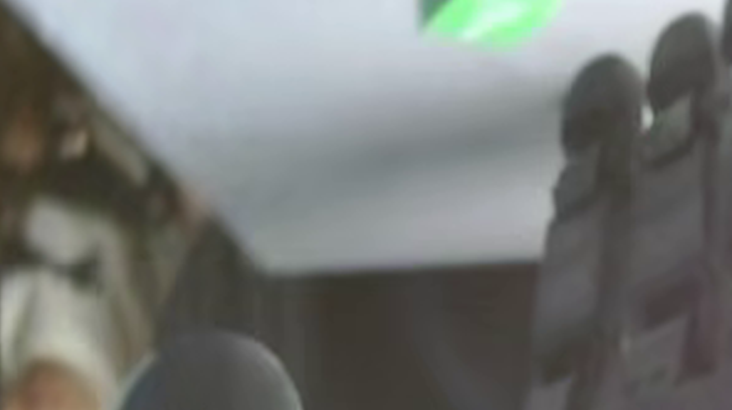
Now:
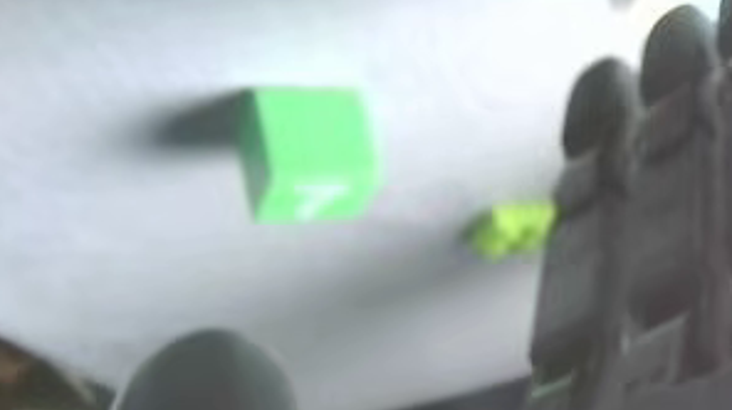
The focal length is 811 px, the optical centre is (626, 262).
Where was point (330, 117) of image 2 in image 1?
out of view
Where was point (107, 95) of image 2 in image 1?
out of view
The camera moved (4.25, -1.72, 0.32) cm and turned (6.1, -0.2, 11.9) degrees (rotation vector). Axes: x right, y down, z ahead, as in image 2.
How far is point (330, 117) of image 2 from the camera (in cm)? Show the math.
Match in image 1: out of view, so can't triangulate
Depth ≈ 24.6 cm
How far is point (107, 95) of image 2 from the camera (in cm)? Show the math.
Match in image 1: out of view, so can't triangulate
Depth ≈ 21.8 cm
